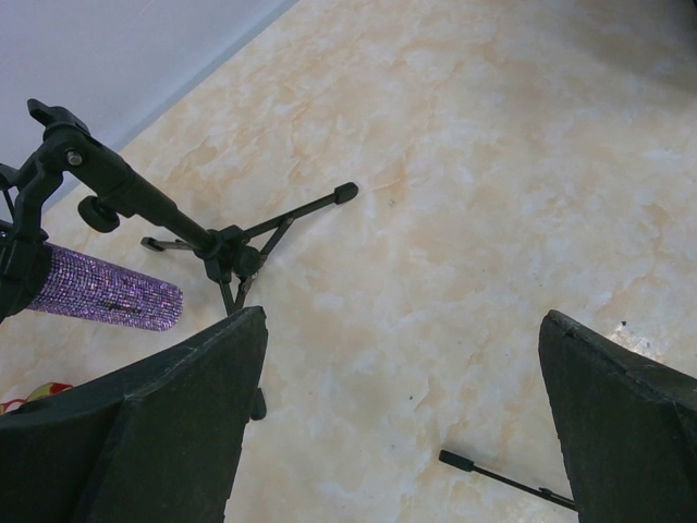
- depth reading for the spot at x=172, y=457 (centimeters): 9.4
- viewer distance to the spot at x=353, y=74 (centimeters): 46.1
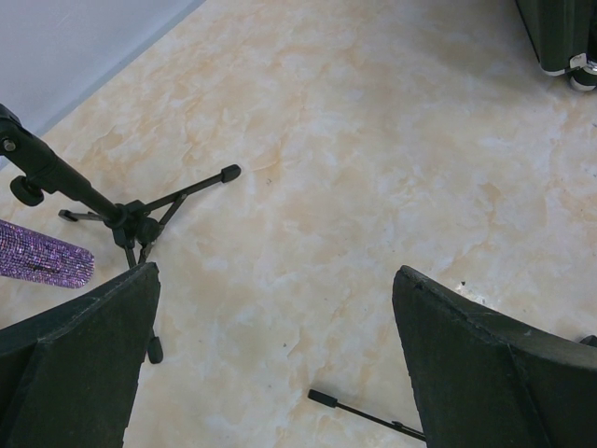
- depth reading for the spot at x=466, y=242 (centimeters): 35.7
- viewer distance to the spot at x=127, y=302 (centimeters): 11.6
